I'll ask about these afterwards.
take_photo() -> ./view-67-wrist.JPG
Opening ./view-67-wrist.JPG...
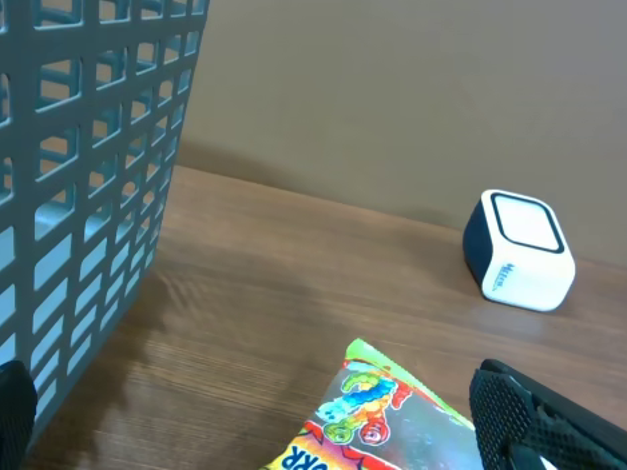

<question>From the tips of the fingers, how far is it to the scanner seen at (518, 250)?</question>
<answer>Approximately 44.8 cm.</answer>
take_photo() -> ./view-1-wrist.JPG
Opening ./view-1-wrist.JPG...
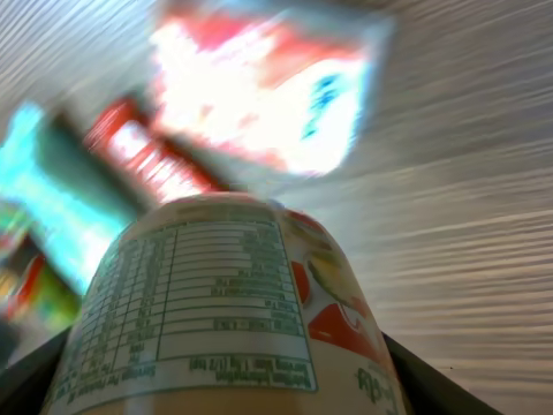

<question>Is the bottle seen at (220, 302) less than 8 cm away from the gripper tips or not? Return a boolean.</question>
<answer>true</answer>
